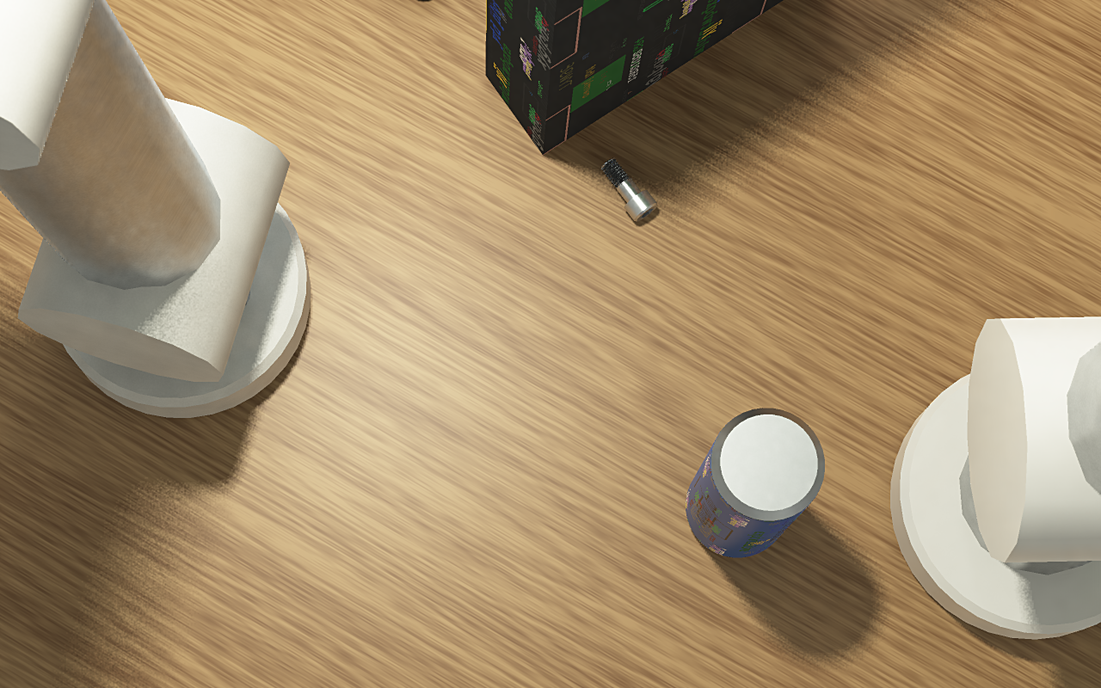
depth to the surface at 625,544	1110 mm.
camera-to-bolt at 630,191 distance	1141 mm.
Euclidean the can at 754,482–the bolt at 630,191	220 mm.
depth reading for the can at 754,482	983 mm.
the surface at 38,294 camera distance	985 mm.
shallower of the surface at 196,166 and the surface at 304,246	The surface at 196,166.
the surface at 125,359 z distance from camera	1044 mm.
